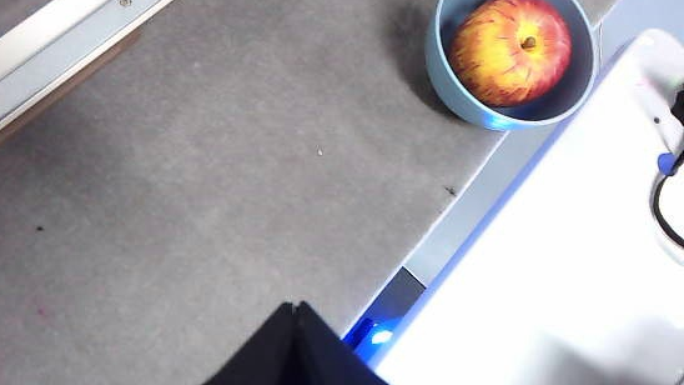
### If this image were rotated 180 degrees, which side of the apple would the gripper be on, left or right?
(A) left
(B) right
(B) right

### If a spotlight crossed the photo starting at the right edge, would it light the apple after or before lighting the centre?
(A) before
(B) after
(A) before

